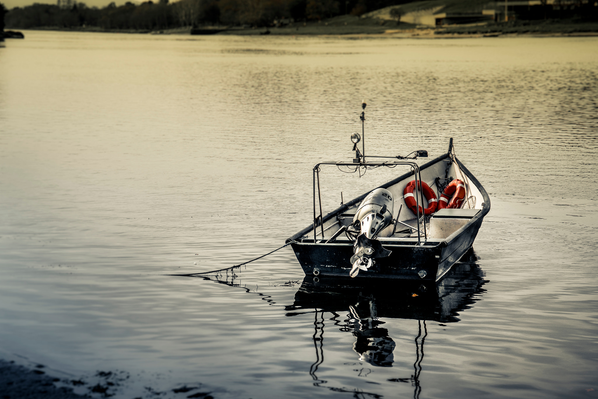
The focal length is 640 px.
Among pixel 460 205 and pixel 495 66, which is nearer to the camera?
pixel 460 205

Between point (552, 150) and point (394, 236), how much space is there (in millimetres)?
14825

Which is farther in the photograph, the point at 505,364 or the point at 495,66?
the point at 495,66

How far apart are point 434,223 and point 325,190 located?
6489mm

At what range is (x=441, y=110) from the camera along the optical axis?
39625mm

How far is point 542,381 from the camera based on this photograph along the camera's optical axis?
27.0 ft

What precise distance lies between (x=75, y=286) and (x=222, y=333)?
141 inches

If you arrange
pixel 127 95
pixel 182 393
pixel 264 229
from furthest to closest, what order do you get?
pixel 127 95 → pixel 264 229 → pixel 182 393

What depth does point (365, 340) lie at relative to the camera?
9547 millimetres

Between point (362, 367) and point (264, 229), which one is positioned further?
point (264, 229)

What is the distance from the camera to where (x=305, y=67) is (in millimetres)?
76625

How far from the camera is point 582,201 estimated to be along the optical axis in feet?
58.4

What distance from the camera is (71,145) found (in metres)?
27.6

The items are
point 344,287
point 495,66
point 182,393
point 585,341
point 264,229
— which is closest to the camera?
point 182,393

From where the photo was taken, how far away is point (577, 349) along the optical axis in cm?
914

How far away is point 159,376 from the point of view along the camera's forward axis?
836cm

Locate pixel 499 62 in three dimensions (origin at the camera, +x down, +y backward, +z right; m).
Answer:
(-16.89, -79.12, 24.83)

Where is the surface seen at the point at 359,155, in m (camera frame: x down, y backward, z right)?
(-0.84, -12.06, 1.15)

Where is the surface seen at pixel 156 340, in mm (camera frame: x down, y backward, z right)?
(2093, -9461, -2108)

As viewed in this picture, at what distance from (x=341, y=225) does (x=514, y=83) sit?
151 ft

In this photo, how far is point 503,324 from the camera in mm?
10055

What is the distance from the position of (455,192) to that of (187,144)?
15309 mm

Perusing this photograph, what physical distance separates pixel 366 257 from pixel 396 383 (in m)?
2.99
